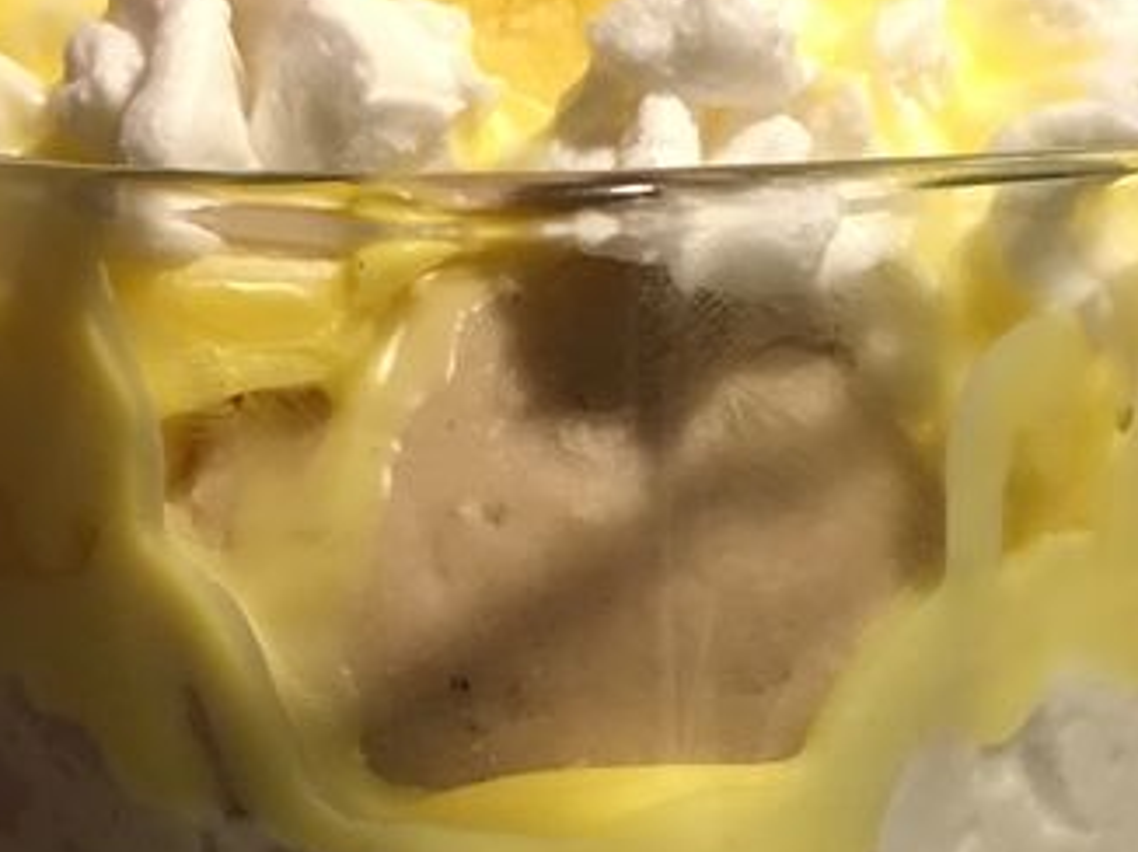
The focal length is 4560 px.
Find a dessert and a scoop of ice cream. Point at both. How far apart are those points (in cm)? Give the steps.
Dessert: pixel (542, 686), depth ~ 23.3 cm
Scoop of ice cream: pixel (630, 542), depth ~ 23.3 cm
Gap across the image ~ 0.9 cm
Depth gap = 23.3 - 23.3 = 0.0 cm
Distance = sqrt(gap across the image**2 + depth gap**2) = sqrt(0.9**2 + 0.0**2) = 0.9 cm
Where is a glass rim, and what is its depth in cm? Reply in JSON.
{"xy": [521, 179], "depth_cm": 22.9}
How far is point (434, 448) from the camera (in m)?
0.234
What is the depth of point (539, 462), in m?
0.233
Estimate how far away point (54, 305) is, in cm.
24.1
